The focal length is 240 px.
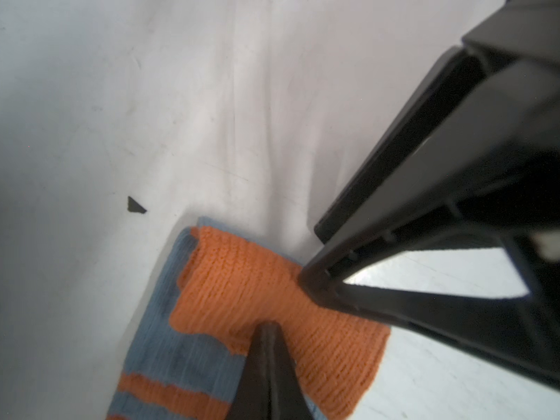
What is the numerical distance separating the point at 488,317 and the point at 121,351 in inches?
5.14

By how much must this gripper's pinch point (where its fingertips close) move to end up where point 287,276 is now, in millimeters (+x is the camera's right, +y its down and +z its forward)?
(8, -24, 0)

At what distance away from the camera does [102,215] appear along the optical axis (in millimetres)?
101

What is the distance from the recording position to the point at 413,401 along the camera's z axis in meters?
0.12

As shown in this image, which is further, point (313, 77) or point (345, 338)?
point (313, 77)

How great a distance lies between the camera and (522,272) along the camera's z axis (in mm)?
50

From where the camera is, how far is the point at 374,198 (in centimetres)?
6.2

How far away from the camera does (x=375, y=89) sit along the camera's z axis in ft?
0.42

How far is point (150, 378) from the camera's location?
9.2 cm

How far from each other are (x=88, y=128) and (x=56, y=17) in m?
0.05

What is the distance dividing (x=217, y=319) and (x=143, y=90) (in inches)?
4.05

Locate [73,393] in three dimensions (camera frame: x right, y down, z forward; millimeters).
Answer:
(-86, 71, 95)

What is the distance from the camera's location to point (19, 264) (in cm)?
9.5

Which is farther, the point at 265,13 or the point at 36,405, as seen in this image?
the point at 265,13

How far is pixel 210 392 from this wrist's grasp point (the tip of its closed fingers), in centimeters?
3.1

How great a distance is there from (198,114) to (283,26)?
64 mm

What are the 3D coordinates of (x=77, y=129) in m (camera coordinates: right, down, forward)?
(-0.093, -0.035, 0.103)

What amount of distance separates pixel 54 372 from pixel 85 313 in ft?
0.08

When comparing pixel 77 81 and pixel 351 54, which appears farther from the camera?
pixel 351 54

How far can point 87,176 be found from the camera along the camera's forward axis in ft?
0.33

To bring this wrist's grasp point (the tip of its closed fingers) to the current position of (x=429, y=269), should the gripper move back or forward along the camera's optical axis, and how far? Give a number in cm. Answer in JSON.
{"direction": "forward", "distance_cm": 3.1}

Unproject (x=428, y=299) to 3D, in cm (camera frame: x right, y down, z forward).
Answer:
(4.5, 2.5, 7.4)

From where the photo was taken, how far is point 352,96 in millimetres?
126

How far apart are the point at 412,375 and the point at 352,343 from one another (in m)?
0.05

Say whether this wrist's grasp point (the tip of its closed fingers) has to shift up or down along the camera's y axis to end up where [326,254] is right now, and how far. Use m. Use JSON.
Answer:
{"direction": "up", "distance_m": 0.036}
